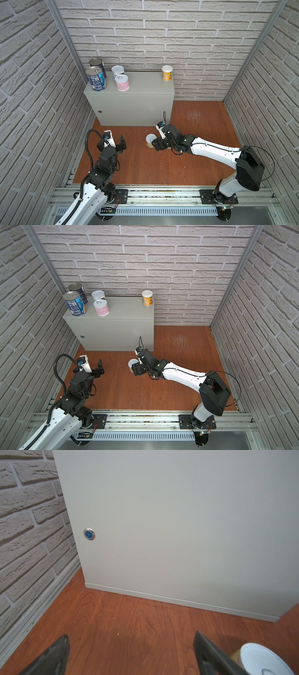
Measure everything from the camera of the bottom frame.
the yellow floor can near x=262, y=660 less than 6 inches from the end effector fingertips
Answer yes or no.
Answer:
no
